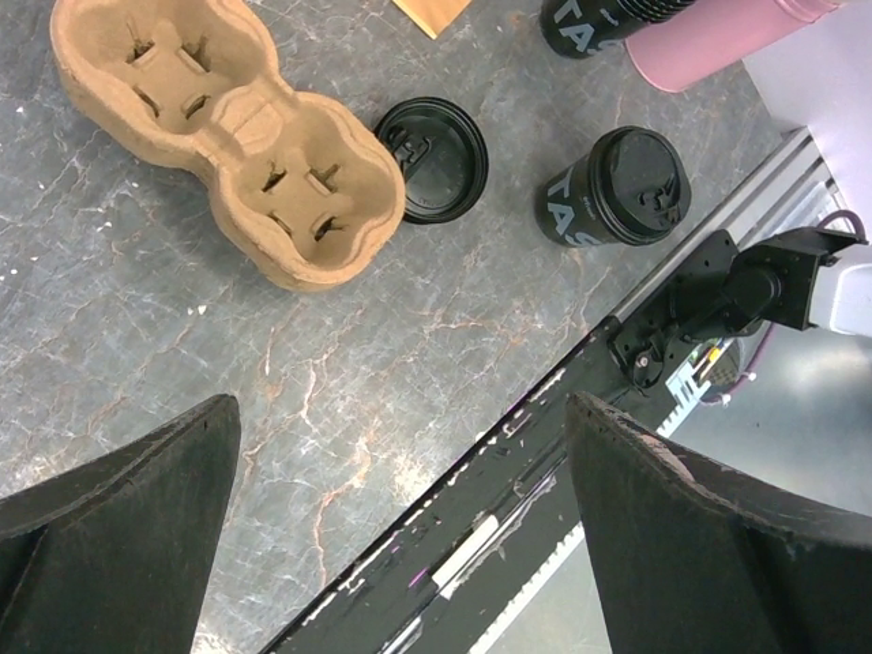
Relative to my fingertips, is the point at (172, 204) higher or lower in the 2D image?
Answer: The point at (172, 204) is higher in the 2D image.
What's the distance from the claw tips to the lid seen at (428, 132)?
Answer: Something like 34.1 cm.
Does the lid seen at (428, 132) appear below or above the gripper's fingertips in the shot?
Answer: The lid seen at (428, 132) appears above the gripper's fingertips in the shot.
